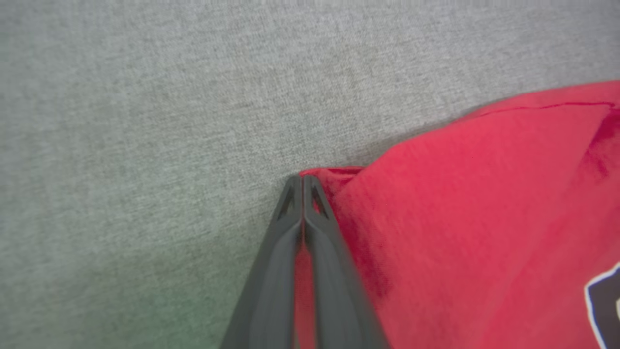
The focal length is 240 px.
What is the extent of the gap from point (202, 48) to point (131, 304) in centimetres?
10.3

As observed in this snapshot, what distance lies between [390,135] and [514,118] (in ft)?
0.185

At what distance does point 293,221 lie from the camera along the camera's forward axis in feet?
0.248

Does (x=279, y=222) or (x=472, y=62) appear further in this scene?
(x=472, y=62)

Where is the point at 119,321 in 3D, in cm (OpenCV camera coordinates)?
(-7.1, 5.7, 8.4)

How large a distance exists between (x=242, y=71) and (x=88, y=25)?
0.067 meters

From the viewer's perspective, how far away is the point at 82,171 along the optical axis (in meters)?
0.087

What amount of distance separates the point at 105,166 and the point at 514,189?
0.542ft

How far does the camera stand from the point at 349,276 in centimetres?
6.0

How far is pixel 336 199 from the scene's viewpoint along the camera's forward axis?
89mm

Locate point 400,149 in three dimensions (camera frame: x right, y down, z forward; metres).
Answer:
(0.036, -0.007, 0.094)

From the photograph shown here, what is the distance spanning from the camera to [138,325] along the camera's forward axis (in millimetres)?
85

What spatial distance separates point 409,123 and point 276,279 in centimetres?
8.0

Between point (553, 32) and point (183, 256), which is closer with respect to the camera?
point (183, 256)

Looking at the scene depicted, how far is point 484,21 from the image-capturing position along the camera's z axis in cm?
10.8

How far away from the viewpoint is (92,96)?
0.090 metres

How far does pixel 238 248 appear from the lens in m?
0.090

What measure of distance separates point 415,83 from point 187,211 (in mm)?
108

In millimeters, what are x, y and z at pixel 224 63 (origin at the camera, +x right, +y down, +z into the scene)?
(-34, -42, 96)

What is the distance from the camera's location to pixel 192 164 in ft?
0.299
